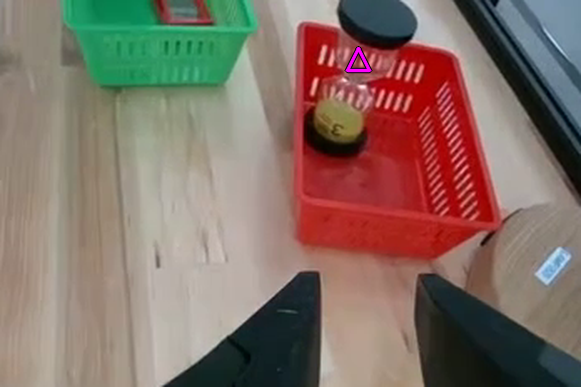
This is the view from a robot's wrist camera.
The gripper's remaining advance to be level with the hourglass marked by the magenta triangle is 23.4 centimeters.
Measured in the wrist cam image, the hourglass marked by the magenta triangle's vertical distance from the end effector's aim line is 2.3 centimeters up.
